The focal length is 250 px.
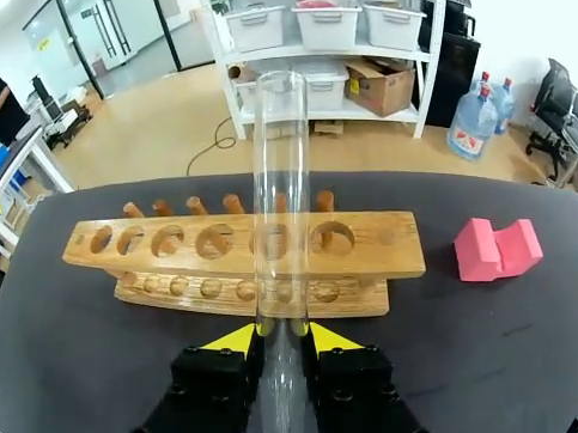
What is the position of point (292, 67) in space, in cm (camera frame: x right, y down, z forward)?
(2.0, -88.7, 131.6)

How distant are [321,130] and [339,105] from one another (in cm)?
20.1

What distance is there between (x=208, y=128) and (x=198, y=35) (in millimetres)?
1923

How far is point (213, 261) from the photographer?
0.120 meters

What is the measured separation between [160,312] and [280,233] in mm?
164

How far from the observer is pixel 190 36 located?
2.492 meters

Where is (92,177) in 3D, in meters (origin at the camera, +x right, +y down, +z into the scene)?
(-1.729, -0.380, 1.727)

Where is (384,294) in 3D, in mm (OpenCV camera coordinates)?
(70, 56, 169)

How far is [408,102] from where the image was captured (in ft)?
4.384

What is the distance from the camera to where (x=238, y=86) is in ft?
4.182

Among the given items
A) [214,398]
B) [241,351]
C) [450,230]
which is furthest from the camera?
[450,230]

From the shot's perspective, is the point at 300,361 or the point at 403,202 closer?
the point at 300,361

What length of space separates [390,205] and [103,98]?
4.525 m

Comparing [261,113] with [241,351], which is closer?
[241,351]

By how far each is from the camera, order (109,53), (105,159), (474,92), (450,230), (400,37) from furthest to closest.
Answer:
(109,53) > (105,159) > (474,92) > (400,37) > (450,230)

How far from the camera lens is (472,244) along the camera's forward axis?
0.168 meters

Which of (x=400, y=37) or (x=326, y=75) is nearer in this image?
(x=400, y=37)

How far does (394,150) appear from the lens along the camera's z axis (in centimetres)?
138.3

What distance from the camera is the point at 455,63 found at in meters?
1.081

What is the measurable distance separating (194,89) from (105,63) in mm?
2237

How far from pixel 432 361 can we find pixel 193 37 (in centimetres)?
366.6

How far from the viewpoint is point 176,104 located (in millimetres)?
2151

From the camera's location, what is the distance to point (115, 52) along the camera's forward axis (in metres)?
2.538
